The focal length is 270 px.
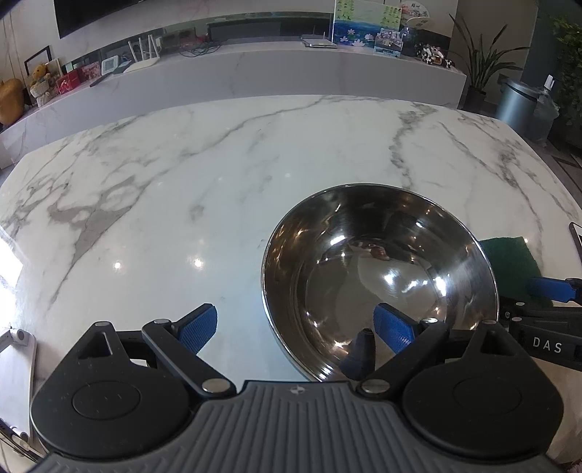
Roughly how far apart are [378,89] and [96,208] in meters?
1.467

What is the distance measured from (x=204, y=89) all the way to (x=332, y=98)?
3.591 feet

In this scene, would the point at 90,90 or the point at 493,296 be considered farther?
the point at 90,90

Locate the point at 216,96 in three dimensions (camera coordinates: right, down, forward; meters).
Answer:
(-0.425, -0.772, 1.250)

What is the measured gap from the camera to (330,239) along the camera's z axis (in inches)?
6.54

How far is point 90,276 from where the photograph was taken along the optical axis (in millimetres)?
202

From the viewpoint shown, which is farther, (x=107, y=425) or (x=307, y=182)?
(x=307, y=182)

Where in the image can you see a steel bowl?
(378, 277)

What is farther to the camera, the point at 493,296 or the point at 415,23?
the point at 415,23

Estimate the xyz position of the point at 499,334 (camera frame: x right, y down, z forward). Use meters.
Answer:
(0.073, 0.033, 0.073)

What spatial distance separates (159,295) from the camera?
196mm

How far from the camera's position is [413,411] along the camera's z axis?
0.152 feet

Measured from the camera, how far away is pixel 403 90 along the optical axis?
4.183 feet

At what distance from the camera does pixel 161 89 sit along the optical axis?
1.154 m

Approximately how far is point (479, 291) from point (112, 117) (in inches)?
70.01

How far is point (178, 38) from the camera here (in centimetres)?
112.8

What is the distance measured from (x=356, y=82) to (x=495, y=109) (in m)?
1.134

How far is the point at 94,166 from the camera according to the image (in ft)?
1.021
